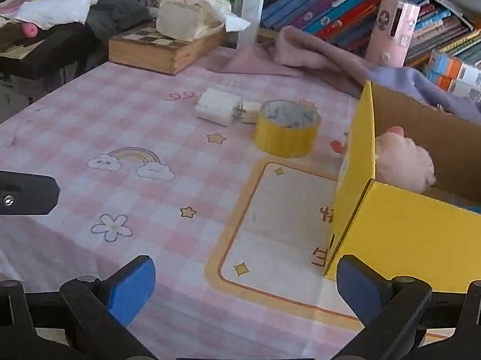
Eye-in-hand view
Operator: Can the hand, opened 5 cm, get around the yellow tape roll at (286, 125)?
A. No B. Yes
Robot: A. No
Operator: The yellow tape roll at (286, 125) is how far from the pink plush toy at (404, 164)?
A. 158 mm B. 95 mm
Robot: A. 158 mm
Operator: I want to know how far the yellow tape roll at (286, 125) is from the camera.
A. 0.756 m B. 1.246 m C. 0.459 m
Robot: C. 0.459 m
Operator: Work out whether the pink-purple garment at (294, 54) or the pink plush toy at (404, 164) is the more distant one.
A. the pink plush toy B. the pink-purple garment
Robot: B. the pink-purple garment
